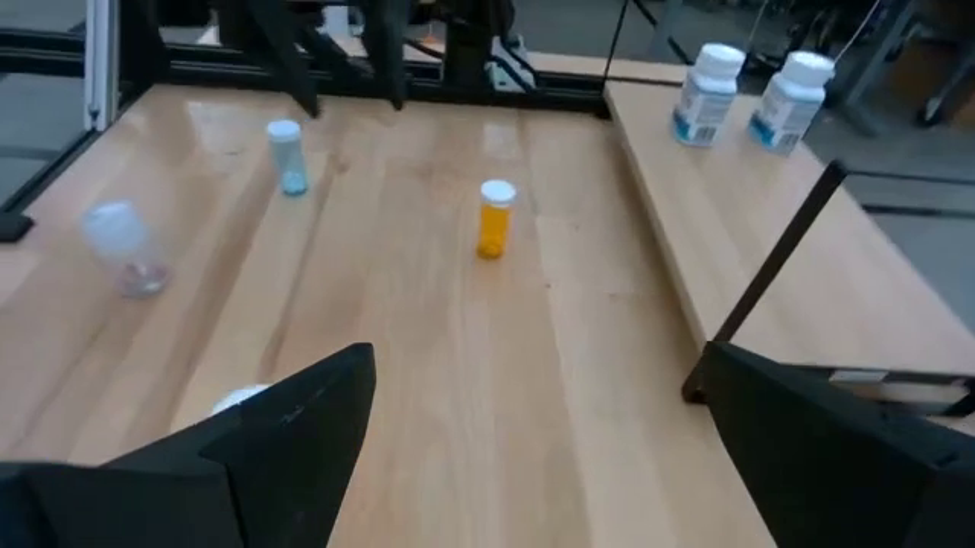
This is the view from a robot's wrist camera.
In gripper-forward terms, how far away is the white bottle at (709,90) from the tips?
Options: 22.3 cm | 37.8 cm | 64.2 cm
37.8 cm
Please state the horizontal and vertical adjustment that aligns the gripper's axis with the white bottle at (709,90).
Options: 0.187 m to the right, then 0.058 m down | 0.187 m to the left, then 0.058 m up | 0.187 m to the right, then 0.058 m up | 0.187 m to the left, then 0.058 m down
0.187 m to the right, then 0.058 m up
